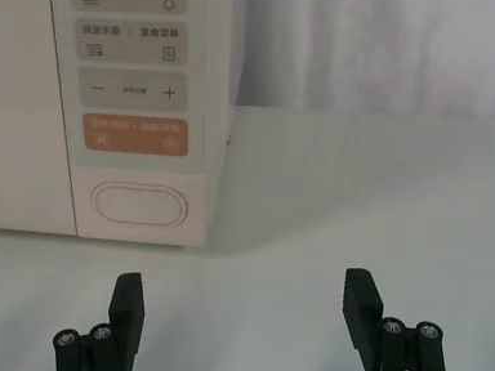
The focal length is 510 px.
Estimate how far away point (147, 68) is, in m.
0.264
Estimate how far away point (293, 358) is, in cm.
25.7
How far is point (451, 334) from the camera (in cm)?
27.4
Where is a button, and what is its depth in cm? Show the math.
Position in the image: (141, 204)
Edges: (90, 200), (187, 208)
Apparent size = √((187 − 90)² + (208 − 200)²) = 97 px
Real size ≈ 5.8 cm
Depth = focal length × real size ÷ apparent size = 510 × 5.8 ÷ 97 = 30.5 cm
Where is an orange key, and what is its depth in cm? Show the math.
Position in the image: (135, 135)
Edges: (84, 131), (187, 138)
Apparent size = √((187 − 84)² + (138 − 131)²) = 103 px
Real size ≈ 5.8 cm
Depth = focal length × real size ÷ apparent size = 510 × 5.8 ÷ 103 = 28.7 cm
